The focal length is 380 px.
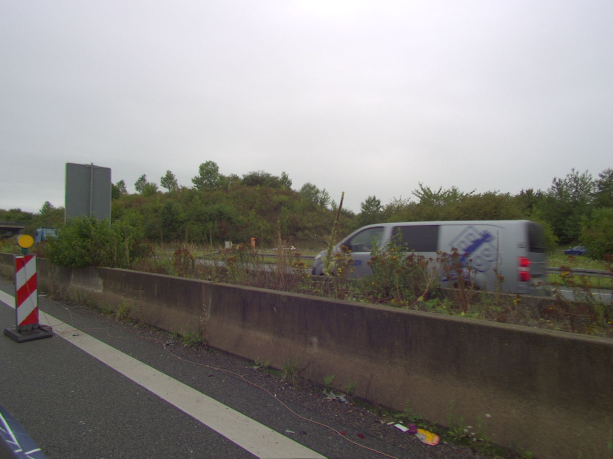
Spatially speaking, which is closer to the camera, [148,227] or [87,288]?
[87,288]

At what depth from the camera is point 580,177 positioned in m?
63.1

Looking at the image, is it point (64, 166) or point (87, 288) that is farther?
point (64, 166)

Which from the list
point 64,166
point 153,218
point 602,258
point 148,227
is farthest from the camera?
point 153,218

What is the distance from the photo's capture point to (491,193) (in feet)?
109

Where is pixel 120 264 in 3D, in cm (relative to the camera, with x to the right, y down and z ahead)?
(-426, 79, 875)

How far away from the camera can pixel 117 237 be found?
8756 millimetres

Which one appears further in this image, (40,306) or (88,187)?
(88,187)

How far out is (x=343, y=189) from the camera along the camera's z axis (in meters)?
4.35

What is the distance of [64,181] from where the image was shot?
1120cm

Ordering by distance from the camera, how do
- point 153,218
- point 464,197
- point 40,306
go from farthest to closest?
point 153,218 > point 464,197 > point 40,306

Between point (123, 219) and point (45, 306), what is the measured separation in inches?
105

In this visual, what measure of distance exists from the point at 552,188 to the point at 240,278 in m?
76.1

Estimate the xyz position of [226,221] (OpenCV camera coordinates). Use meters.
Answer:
(-15.20, -1.44, 72.66)

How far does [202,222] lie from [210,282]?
222ft

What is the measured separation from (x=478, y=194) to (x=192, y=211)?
52593mm

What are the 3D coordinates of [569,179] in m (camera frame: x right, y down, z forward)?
(44.64, -8.20, 64.98)

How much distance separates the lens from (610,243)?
223 inches

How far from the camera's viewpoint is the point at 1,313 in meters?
7.30

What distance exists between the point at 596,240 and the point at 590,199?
6565 cm

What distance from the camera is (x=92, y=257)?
8.31 metres

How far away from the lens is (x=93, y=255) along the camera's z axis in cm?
831

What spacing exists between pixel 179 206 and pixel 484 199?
58.2 meters
